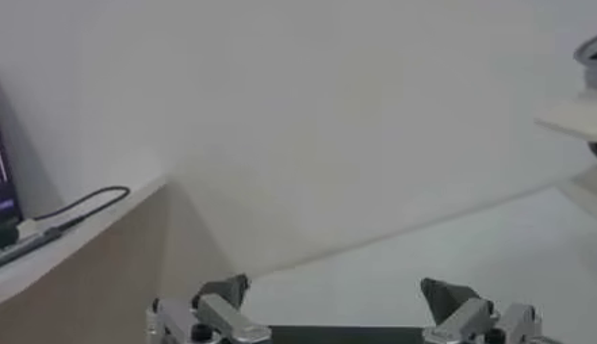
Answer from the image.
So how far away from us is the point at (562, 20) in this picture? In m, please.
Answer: 0.575 m.
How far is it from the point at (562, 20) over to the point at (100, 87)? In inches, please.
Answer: 26.3 in.
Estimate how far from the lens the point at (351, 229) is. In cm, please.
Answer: 68.0 cm.
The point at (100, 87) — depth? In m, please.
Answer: 0.700 m.
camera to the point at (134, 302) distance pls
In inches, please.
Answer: 30.5 in.
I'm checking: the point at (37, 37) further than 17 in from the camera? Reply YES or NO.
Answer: YES.
